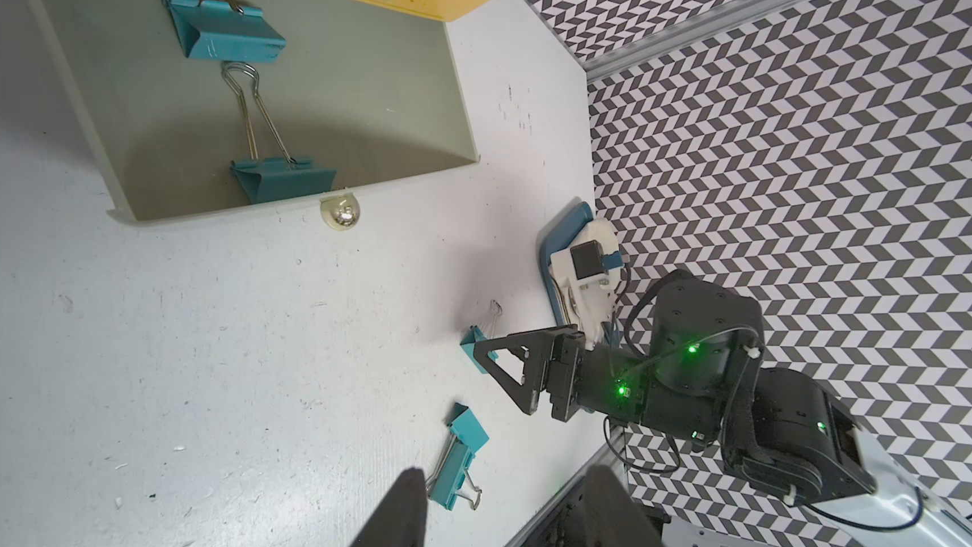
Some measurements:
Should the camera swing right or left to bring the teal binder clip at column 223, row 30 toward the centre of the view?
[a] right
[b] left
[b]
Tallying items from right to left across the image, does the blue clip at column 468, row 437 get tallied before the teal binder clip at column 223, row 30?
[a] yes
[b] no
[a]
